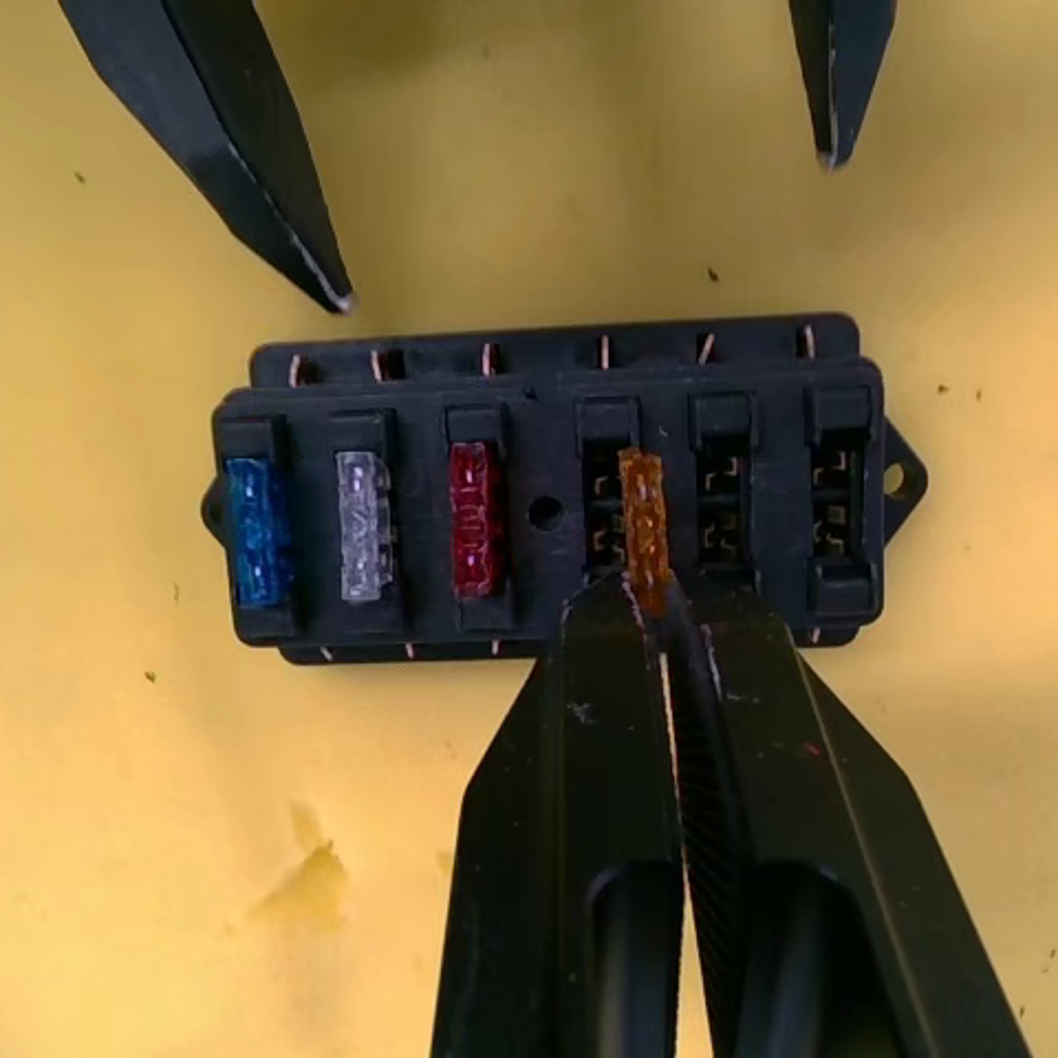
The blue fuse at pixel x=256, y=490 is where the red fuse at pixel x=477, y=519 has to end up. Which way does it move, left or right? left
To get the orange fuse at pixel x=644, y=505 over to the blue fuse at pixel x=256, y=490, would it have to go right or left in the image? left
